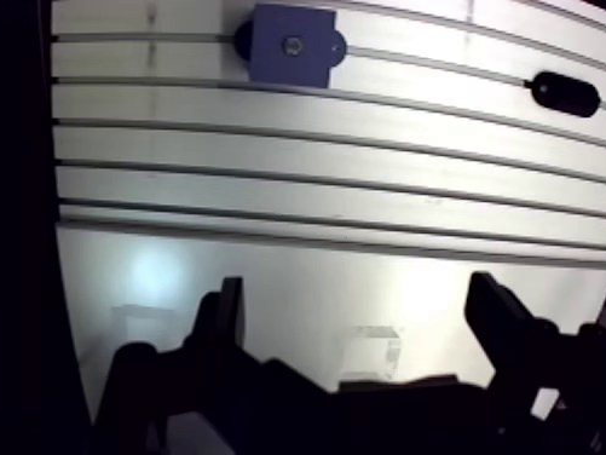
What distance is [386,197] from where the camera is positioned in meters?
0.54

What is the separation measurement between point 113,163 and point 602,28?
64.0 cm

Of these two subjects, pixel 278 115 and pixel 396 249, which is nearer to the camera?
pixel 278 115

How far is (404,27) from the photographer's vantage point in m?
0.46

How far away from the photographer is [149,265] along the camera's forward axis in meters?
0.55

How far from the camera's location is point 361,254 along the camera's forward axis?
1.840 ft

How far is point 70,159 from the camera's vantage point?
0.50 metres

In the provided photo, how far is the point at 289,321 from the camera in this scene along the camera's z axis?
594 millimetres

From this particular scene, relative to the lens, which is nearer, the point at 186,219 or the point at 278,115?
the point at 278,115

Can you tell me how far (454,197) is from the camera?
1.799 ft

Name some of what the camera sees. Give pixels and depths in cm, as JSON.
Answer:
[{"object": "dark bolt holder", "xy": [565, 94], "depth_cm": 47.3}]

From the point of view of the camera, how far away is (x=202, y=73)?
47.2 cm

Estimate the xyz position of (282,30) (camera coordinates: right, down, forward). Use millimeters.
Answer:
(-17, -178, 395)

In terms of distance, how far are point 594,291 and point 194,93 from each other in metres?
0.62

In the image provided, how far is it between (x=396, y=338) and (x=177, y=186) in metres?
0.35

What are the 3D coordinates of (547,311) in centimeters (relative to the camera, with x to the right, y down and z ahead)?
(36.3, 12.2, 61.1)

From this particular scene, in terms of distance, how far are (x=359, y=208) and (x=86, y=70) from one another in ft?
1.17
